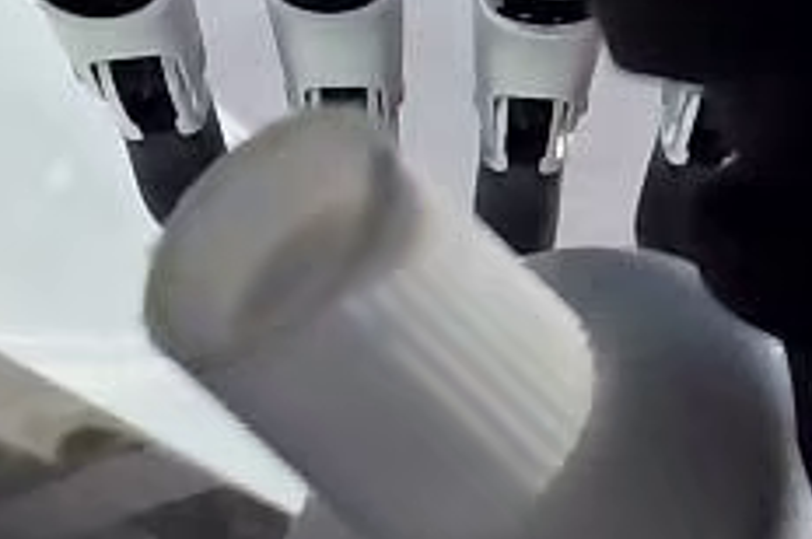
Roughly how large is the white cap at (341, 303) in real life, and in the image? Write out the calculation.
Physical size ≈ 3.6 cm
Edges: (206, 174), (540, 493)
Size in the image = √((540 − 206)² + (493 − 174)²) = 462 px
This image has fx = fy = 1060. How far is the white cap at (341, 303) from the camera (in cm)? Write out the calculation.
Distance = focal length × physical size / size in the image = 1060 × 3.6 / 462 = 8.3 cm
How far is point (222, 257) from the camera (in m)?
0.08
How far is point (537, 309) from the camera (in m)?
0.08
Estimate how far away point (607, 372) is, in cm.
8.7
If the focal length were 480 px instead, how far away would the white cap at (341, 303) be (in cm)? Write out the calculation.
Distance = focal length × physical size / size in the image = 480 × 3.6 / 462 = 3.7 cm
